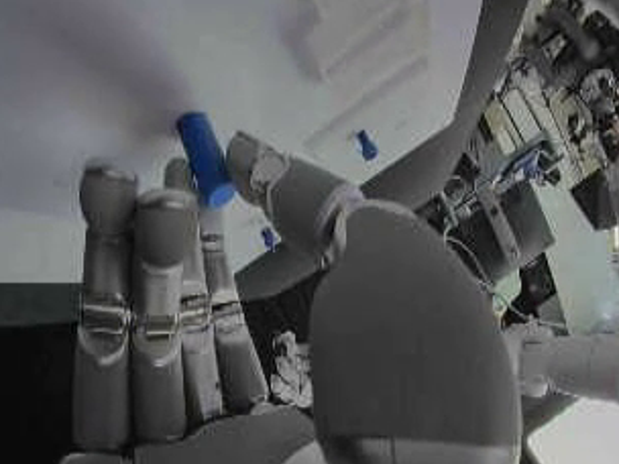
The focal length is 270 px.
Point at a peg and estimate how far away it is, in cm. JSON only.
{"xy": [200, 153], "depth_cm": 11.6}
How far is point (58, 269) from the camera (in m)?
0.19
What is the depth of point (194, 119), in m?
0.12
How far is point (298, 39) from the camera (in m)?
0.12
